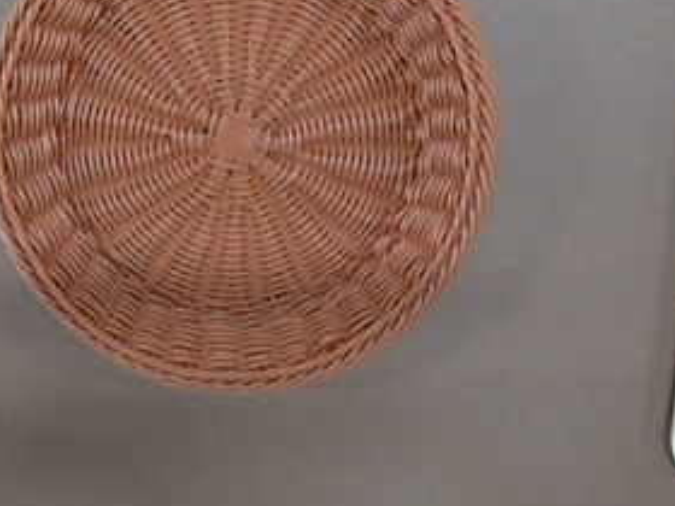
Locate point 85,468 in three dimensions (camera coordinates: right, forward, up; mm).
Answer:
(-173, 620, -148)

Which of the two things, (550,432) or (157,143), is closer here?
(157,143)

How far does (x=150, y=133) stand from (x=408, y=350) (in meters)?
0.218

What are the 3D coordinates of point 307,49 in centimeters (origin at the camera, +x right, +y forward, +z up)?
(-1.9, 56.8, 12.1)

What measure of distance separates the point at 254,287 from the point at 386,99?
0.462 ft

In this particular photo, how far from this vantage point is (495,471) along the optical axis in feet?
2.120

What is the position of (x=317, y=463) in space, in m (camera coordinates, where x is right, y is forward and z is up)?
(-0.015, 0.634, -0.144)

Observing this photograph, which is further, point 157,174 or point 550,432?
point 550,432

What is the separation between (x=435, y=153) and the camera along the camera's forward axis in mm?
573

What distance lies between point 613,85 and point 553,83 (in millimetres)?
37

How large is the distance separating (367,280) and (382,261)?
15 mm

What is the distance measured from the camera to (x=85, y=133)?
565mm

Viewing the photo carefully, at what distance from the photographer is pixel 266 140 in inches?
22.67

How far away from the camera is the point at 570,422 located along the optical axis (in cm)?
64.4

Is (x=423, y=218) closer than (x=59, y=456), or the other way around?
(x=423, y=218)

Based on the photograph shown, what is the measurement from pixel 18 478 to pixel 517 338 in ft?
1.149

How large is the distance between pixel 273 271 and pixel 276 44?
13.8cm

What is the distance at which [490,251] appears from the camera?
616 mm

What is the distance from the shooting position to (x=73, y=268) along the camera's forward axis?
558 mm

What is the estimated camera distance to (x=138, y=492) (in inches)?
24.68

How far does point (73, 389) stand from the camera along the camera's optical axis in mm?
609
